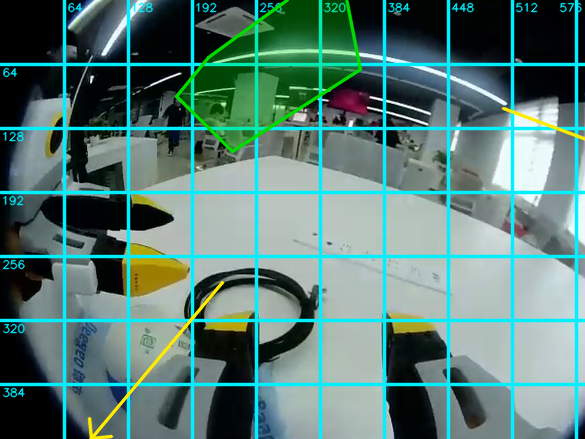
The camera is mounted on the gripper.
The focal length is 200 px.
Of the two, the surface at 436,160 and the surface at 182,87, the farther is the surface at 182,87.
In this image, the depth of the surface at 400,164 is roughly 0.98 m.
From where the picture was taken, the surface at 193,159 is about 3.56 m away.
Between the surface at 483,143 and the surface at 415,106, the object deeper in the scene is the surface at 415,106.
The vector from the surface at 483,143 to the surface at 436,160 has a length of 1.82 m.
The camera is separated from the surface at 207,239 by 0.31 m.
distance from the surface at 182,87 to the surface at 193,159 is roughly 2.33 m
